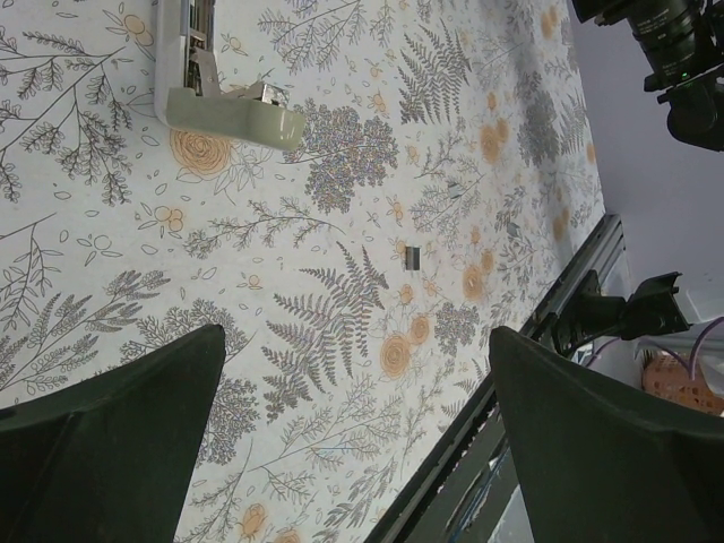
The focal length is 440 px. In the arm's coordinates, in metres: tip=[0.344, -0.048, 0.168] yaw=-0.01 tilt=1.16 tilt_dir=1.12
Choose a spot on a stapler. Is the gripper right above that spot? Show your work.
Stapler: pixel (252, 113)
Where the gripper would land: (172, 327)
Error right in the picture ≈ -0.017 m, ignoring height (the point only appears right of the landing spot because of the viewpoint)
Error up in the picture ≈ 0.087 m
Picture right, in the arm's axes = (cos(yaw), sin(yaw)) = (cos(-0.01), sin(-0.01)) = (1.000, -0.010)
Picture up, in the arm's axes = (-sin(yaw), cos(yaw)) = (0.010, 1.000)
Move = error right · picture right + error up · picture up = -0.017 · (1.000, -0.010) + 0.087 · (0.010, 1.000) = (-0.016, 0.087) m
Goal = tip + move = (0.344, -0.048) + (-0.016, 0.087) = (0.328, 0.039) m
Length of the move = √((-0.016)² + 0.087²) = 0.088 m
Lined up (within 0.02 m)? 0.088 ≥ 0.02, so no
